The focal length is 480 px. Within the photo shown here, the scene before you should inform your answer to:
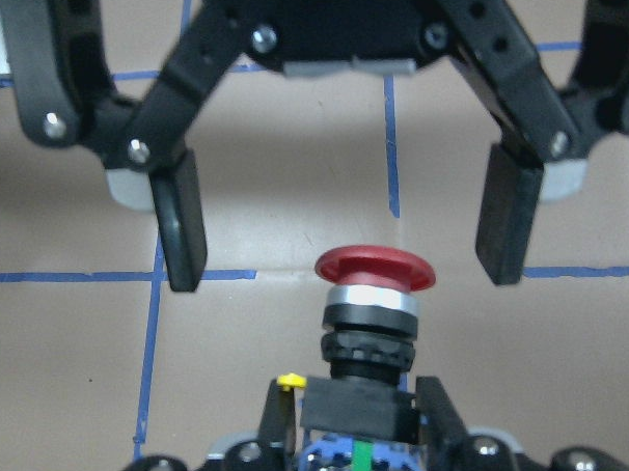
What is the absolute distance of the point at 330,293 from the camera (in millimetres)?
159

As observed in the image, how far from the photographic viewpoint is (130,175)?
124 mm

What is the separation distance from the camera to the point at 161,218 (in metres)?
0.132

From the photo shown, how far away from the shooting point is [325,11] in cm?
10.5

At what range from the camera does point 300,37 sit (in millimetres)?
107

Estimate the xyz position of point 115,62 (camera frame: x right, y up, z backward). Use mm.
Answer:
(-238, 207, -575)

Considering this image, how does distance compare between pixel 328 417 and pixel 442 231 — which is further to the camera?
pixel 442 231

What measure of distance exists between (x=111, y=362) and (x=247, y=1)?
446mm

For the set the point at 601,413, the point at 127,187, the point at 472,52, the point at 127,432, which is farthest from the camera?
the point at 127,432

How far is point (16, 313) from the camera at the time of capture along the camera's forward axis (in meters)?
0.498

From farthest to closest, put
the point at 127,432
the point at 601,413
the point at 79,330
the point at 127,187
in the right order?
1. the point at 79,330
2. the point at 127,432
3. the point at 601,413
4. the point at 127,187

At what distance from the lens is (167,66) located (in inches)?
4.24

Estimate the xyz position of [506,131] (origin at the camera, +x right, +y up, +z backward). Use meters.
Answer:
(0.050, 0.027, -0.125)

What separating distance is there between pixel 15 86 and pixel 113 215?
43.4 centimetres

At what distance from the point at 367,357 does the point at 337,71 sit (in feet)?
0.276

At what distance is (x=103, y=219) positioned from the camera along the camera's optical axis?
0.515m

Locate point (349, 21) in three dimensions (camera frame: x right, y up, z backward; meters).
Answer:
(0.008, 0.048, -0.106)

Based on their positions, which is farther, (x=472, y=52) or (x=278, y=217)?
(x=278, y=217)

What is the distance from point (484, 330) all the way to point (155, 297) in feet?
1.040

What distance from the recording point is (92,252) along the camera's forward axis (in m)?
0.506

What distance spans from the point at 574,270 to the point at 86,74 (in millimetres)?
435

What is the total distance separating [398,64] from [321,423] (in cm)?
9.8

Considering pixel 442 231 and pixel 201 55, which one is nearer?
pixel 201 55
